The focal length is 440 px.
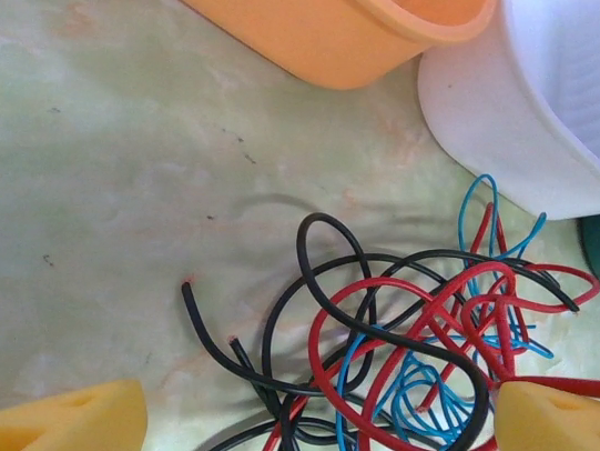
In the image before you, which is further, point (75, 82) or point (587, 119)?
point (587, 119)

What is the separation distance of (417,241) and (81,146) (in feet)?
0.491

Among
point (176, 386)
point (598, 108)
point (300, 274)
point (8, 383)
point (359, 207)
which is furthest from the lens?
point (598, 108)

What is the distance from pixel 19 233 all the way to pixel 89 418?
0.250 ft

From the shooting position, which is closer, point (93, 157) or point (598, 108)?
point (93, 157)

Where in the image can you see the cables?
(404, 352)

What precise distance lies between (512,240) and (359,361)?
5.32 inches

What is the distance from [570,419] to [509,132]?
154 millimetres

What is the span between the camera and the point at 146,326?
14.1 cm

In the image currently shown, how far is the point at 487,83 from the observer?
188 mm

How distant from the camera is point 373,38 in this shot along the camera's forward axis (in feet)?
0.492

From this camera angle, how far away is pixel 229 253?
16.1 centimetres

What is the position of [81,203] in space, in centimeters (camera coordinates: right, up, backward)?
(-6.9, 0.7, -13.9)

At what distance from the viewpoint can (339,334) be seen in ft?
0.582

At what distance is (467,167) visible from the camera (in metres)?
0.235

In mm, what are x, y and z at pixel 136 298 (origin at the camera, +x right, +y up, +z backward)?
(-53, -24, -141)

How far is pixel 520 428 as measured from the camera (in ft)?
0.265

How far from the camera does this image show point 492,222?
0.236 meters
